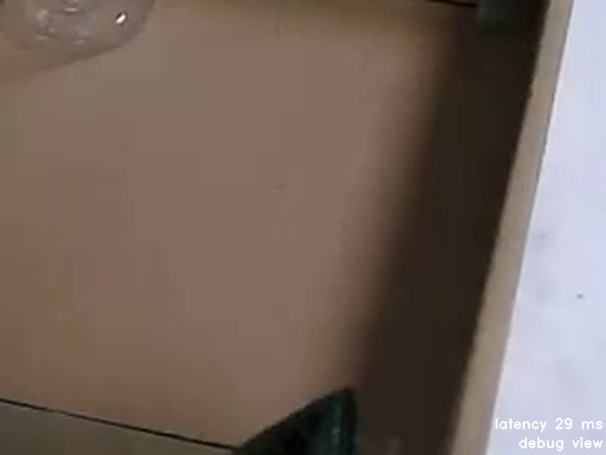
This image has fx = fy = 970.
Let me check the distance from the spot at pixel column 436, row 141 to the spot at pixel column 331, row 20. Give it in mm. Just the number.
53
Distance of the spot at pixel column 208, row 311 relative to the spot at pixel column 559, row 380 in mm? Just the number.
81
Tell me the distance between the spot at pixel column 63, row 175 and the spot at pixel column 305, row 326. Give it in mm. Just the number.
76
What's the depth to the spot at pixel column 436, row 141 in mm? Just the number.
255
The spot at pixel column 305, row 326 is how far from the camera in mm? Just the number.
222
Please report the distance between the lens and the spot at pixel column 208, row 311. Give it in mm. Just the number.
227
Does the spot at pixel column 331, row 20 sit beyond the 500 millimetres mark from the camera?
Nope.
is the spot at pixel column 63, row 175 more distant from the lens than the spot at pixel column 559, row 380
Yep.
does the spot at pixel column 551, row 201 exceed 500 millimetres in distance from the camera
Nope.
